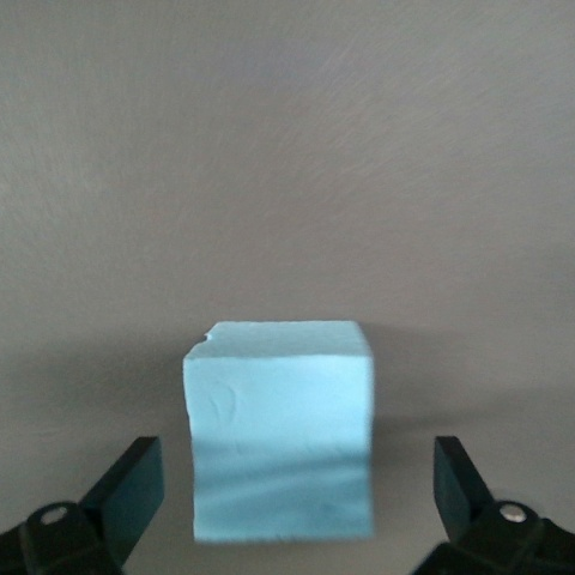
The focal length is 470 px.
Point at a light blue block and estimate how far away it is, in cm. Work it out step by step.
Pixel: (280, 389)
Endpoints: (191, 432), (370, 429)
Span in pixels = √((370 − 191)² + (432 − 429)²) = 179 px
Actual span ≈ 5.6 cm
Distance from the camera = focal length × actual span ÷ span in pixels = 470 × 5.6 ÷ 179 = 14.7 cm
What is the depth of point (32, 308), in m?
0.20
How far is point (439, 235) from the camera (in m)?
0.20
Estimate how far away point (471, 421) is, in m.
0.21
